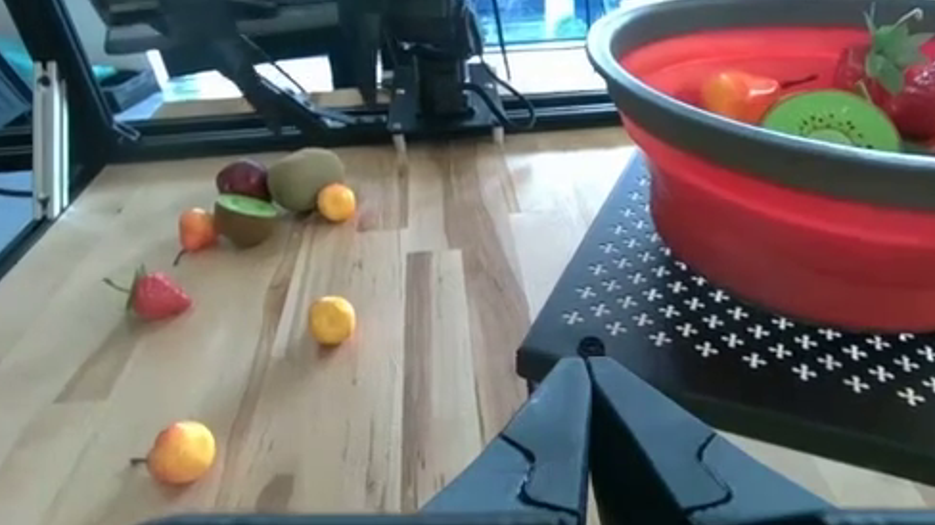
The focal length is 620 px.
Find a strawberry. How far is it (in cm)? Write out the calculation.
Location: (159, 299)
Edges: (129, 311), (164, 276)
Span in the image = √((164 − 129)² + (311 − 276)²) = 49 px
Real span ≈ 3.4 cm
Depth = focal length × real span ÷ span in the image = 620 × 3.4 ÷ 49 = 43.0 cm
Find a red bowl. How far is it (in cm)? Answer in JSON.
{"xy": [895, 253], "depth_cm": 17.0}
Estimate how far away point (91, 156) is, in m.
0.630
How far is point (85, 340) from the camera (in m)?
0.423
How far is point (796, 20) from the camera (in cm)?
29.7
